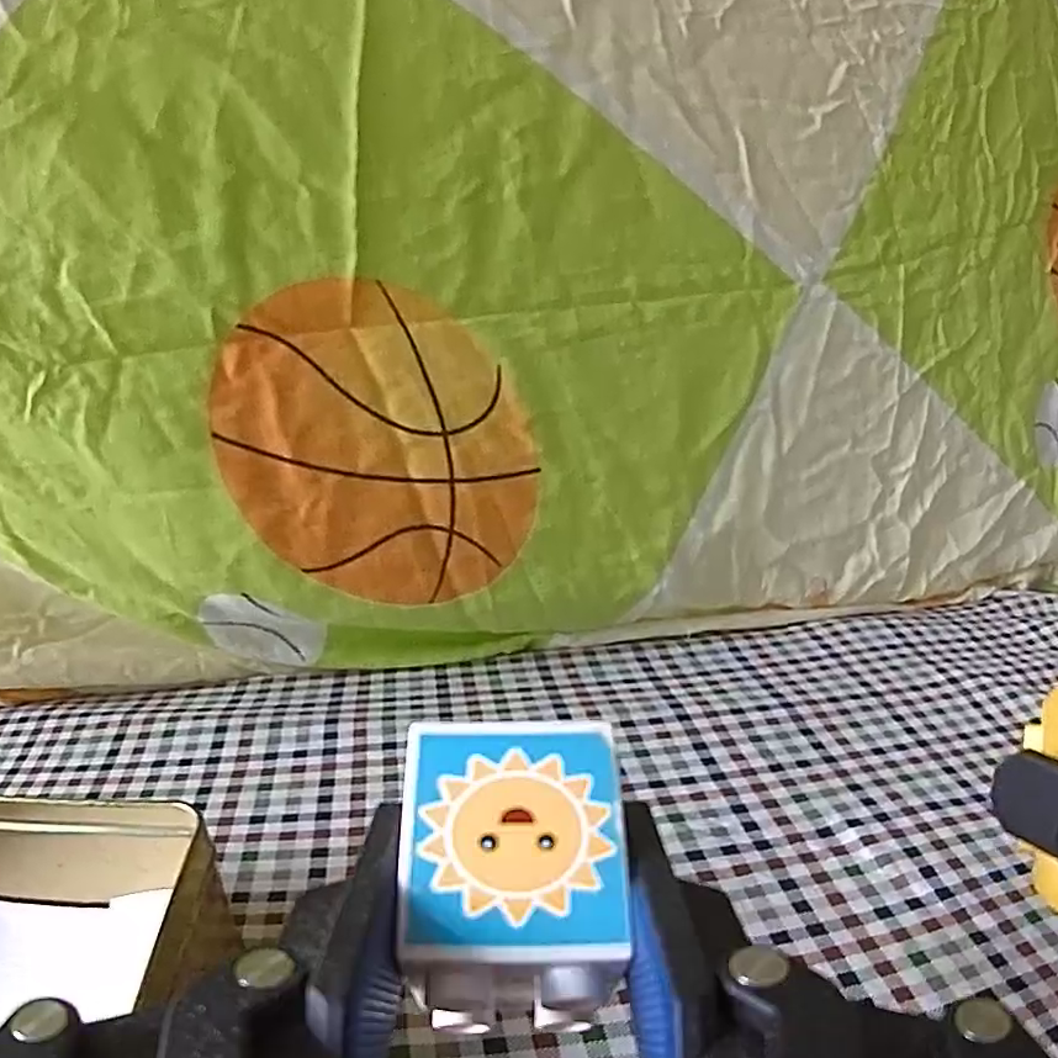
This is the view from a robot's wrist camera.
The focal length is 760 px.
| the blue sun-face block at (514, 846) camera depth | 10 centimeters. |
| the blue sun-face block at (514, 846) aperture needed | 3 centimeters. |
